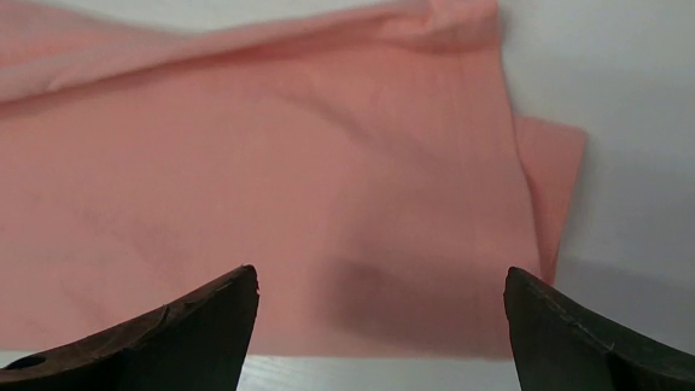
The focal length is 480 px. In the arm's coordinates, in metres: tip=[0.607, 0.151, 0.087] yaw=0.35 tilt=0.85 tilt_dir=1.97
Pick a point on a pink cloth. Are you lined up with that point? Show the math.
Pink cloth: pixel (344, 152)
Where the gripper would land if lowered straight down: (393, 257)
Gap right in the picture ≈ -0.021 m
Gap up in the picture ≈ 0.046 m
Picture right, in the arm's axes = (cos(yaw), sin(yaw)) = (cos(0.35), sin(0.35)) = (0.939, 0.343)
Picture up, in the arm's axes = (-sin(yaw), cos(yaw)) = (-0.343, 0.939)
Move = gap right · picture right + gap up · picture up = -0.021 · (0.939, 0.343) + 0.046 · (-0.343, 0.939) = (-0.035, 0.036) m
Goal = tip + move = (0.607, 0.151) + (-0.035, 0.036) = (0.572, 0.187) m
Length of the move = √((-0.035)² + 0.036²) = 0.050 m
Lined up (within 0.02 m)? 0.050 ≥ 0.02, so no
